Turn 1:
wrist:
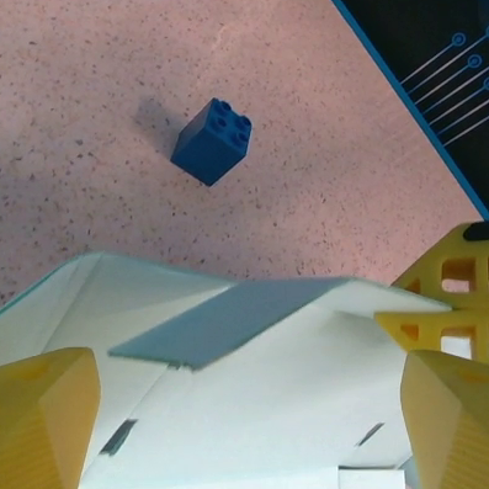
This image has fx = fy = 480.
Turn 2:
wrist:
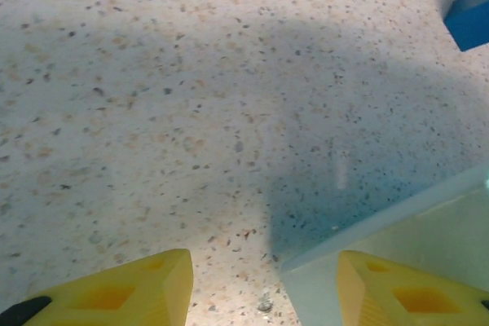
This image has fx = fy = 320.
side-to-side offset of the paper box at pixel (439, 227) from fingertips Right: 4.4 cm
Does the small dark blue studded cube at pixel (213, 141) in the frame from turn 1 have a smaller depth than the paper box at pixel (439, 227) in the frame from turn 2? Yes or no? No
